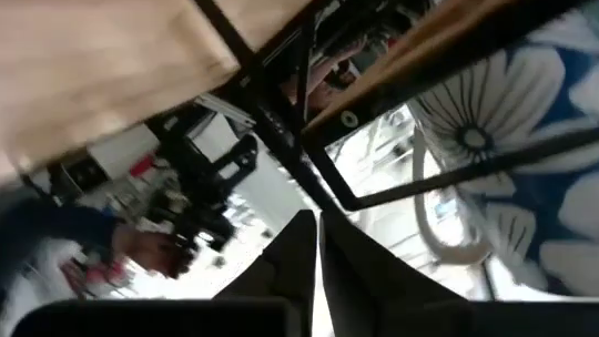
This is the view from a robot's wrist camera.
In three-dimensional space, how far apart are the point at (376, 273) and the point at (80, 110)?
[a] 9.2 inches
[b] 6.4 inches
a
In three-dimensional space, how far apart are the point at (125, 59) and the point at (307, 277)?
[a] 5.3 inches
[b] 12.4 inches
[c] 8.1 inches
c
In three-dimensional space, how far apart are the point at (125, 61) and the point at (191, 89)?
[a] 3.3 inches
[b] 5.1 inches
b
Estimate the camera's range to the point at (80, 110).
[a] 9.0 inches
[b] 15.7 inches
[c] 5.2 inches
a
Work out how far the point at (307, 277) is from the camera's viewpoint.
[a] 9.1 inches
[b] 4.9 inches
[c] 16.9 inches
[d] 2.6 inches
d
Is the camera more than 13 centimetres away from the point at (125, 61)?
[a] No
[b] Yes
b
